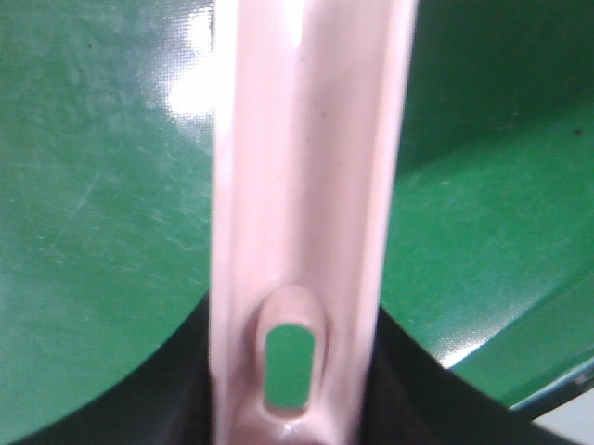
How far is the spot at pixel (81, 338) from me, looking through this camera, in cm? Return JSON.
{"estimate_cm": 24.9}

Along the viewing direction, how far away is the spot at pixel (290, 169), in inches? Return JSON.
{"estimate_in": 4.3}

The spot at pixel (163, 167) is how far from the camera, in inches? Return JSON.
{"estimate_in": 7.2}

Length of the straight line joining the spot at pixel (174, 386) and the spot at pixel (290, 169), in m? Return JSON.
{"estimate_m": 0.056}

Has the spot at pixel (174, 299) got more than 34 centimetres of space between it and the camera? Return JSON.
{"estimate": false}

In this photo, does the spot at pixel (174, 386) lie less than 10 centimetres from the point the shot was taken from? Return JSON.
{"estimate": true}

